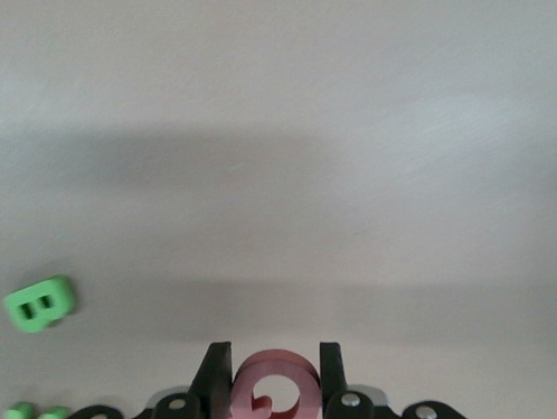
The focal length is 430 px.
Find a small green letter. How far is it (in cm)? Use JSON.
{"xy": [45, 301], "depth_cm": 23.1}
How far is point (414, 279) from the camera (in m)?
0.237
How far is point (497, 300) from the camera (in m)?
0.239
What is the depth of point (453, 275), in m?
0.236
